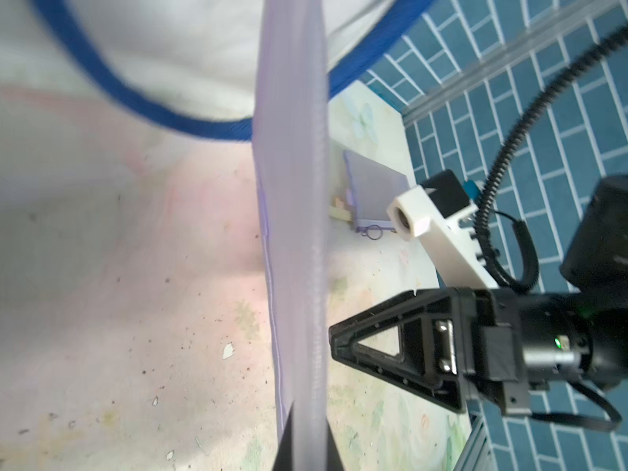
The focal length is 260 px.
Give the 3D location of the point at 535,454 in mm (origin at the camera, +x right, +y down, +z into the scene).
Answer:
(470, 433, 544)

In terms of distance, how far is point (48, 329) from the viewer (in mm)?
143

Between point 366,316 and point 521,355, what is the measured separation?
81 millimetres

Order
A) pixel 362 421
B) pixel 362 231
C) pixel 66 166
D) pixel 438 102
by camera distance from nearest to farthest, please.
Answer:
pixel 66 166 < pixel 362 421 < pixel 362 231 < pixel 438 102

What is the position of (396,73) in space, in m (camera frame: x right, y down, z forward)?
(0.182, -0.335, 0.612)

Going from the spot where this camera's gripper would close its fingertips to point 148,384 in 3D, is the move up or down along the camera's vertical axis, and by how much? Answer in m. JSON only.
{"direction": "down", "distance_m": 0.039}

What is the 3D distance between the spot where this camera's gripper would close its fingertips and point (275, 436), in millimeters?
180

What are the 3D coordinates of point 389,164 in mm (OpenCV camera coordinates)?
(152, -133, 551)

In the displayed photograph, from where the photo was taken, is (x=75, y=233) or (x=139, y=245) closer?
(x=75, y=233)

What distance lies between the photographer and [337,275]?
0.342m

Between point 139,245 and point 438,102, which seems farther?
point 438,102

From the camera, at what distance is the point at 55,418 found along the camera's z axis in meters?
0.136

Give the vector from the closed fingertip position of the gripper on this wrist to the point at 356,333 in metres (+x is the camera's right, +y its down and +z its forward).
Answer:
(0.030, 0.005, 0.080)

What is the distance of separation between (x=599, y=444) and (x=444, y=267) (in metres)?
0.637

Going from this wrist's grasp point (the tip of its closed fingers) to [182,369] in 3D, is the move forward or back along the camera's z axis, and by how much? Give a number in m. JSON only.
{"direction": "forward", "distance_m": 0.095}

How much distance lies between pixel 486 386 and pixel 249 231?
0.211 m

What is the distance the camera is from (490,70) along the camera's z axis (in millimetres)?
629

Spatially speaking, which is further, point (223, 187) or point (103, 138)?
point (223, 187)

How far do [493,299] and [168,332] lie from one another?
212 mm

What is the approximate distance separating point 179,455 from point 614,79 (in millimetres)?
821

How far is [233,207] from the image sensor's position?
0.822 ft

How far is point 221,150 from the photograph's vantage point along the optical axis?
0.839 ft

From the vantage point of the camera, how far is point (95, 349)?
15.6cm

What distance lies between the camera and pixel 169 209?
0.207 meters

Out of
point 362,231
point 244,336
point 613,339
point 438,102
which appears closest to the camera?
point 613,339

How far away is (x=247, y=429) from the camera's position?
0.211 metres

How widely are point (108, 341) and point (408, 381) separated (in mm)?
188
